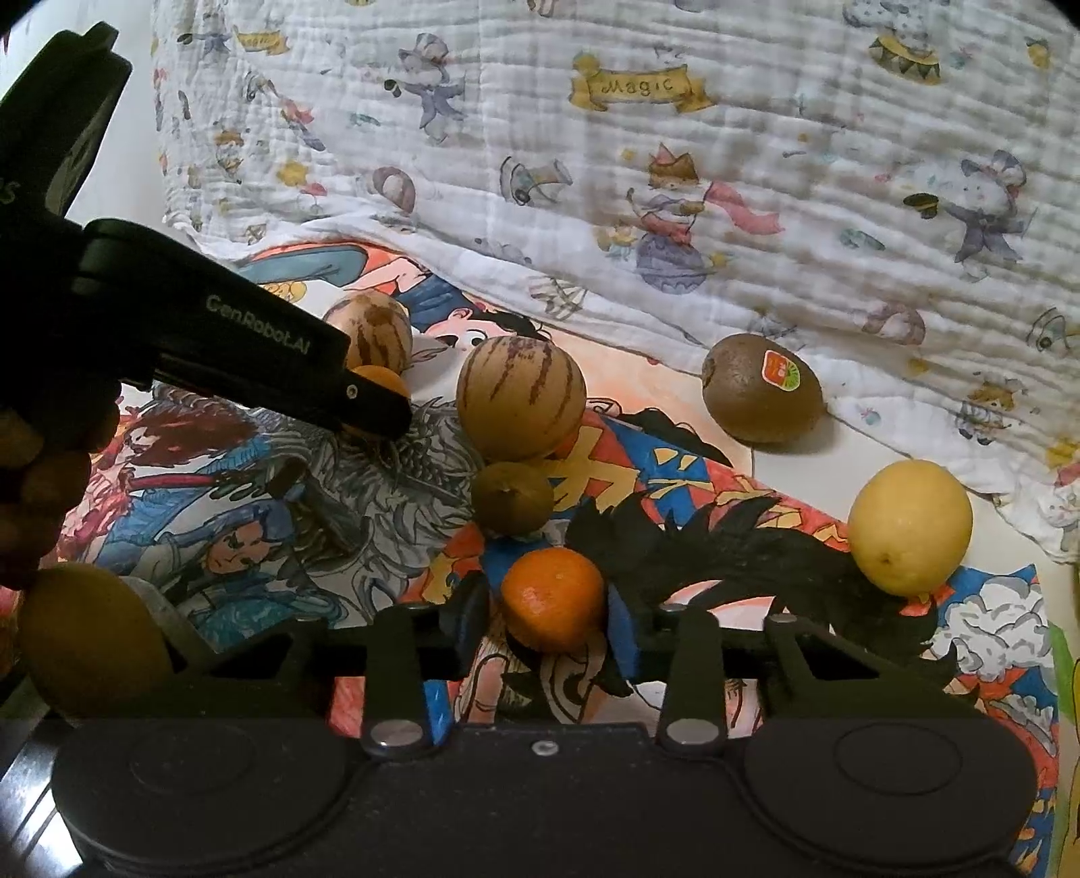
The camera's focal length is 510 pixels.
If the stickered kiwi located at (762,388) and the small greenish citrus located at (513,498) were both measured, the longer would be the stickered kiwi.
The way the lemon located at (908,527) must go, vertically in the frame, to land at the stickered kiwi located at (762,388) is up.
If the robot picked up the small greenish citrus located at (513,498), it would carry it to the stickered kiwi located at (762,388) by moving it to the right in the frame.
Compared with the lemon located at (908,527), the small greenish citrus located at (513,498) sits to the left in the photo.
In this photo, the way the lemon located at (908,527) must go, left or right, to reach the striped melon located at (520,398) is left.
